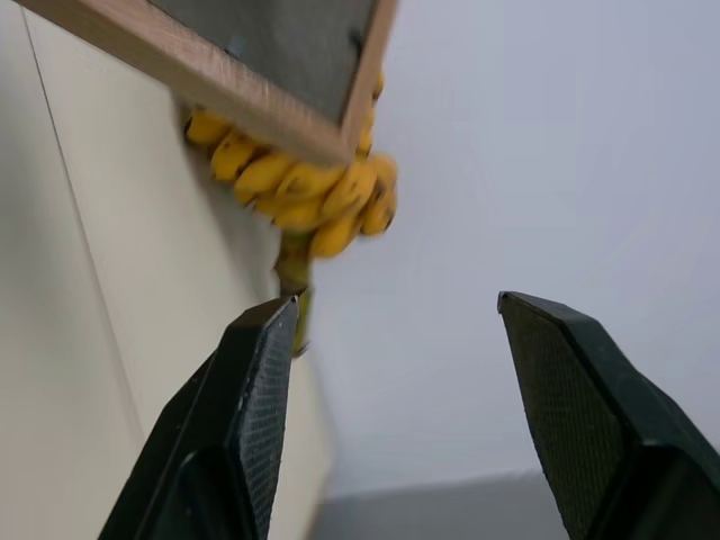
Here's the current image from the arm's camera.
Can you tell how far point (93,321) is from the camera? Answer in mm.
Approximately 282 millimetres.
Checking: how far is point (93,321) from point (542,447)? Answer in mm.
Approximately 287 millimetres.
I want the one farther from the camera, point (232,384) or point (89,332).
Point (89,332).
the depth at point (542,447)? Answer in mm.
Approximately 81 millimetres.
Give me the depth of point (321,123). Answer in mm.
Approximately 189 millimetres.
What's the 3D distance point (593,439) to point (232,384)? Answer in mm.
Approximately 54 millimetres.
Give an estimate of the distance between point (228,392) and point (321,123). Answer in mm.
Approximately 148 millimetres.
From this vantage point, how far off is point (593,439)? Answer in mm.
Approximately 65 millimetres.
